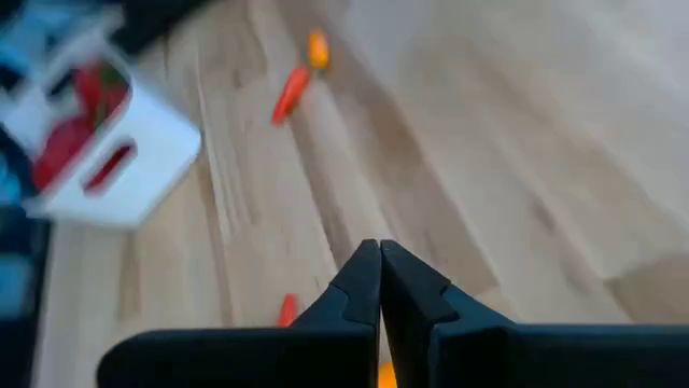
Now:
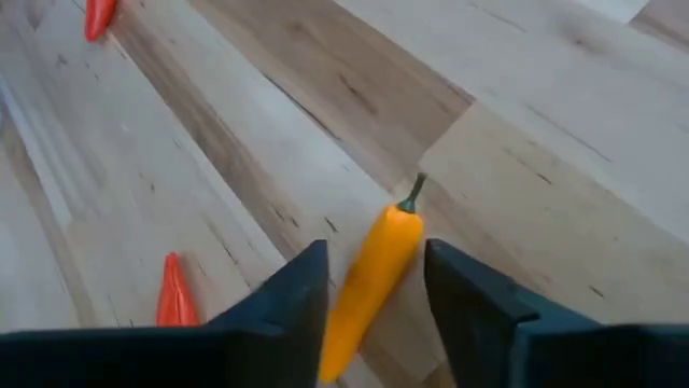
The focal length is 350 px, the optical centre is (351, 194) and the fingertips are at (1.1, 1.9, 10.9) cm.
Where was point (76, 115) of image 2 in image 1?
[250, 171]
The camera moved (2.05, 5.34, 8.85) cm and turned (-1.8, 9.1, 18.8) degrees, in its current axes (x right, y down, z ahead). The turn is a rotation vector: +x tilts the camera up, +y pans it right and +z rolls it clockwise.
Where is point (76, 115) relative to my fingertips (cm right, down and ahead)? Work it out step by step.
In image 1: (250, 171)
Lens distortion: small
With the camera's turn undone = (250, 171) rotated by (1.8, -9.1, -18.8) degrees = (183, 204)
Shift in x = 183 − 76 = 107 px
Pixels from centre = 183 − 351 = -168 px
Depth = (focal length × move right − pixels from centre × move ahead) / shift = (350 × 2.05 − (-168) × 8.85) / 107 = (717.5 − (-1486.8)) / 107 = 2204.3 / 107 = 20.6 cm
Right of the camera ≈ -16.4 cm
Down from the camera ≈ -4.7 cm
Offset = (right, down, depth) − fingertips = (-16.4, -4.7, 20.6) − (1.1, 1.9, 10.9) = (-17.5, -6.6, 9.7) cm
Would the fingertips close on that exact spot? no
